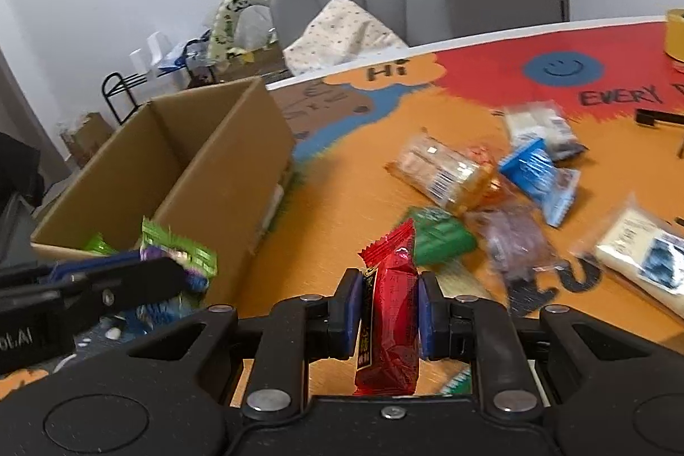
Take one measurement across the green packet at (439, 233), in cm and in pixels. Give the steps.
Real size: about 3.7 cm
Edges: (430, 207), (448, 259)
Apparent size = sqrt((448 - 430)^2 + (259 - 207)^2) = 55 px
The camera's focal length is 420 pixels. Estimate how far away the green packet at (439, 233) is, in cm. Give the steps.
Depth = focal length * real size / apparent size = 420 * 3.7 / 55 = 28.3 cm
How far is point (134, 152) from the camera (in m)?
0.362
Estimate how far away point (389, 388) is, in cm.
11.0
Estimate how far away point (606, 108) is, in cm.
37.3
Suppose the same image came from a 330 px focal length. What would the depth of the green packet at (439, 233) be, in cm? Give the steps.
Depth = focal length * real size / apparent size = 330 * 3.7 / 55 = 22.2 cm
